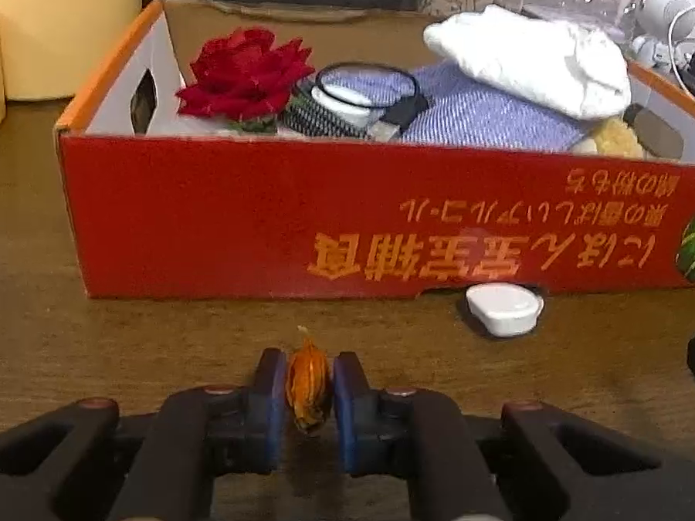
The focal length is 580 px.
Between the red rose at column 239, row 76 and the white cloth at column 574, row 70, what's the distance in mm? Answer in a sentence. They're about 147 millimeters apart.
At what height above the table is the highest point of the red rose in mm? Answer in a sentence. Its top is 82 millimeters up.
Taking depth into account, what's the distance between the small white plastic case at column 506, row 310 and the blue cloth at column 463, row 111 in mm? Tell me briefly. roughly 92 millimeters
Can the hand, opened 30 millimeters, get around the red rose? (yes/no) no
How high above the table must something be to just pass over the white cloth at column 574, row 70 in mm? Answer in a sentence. Its top is 98 millimeters up.
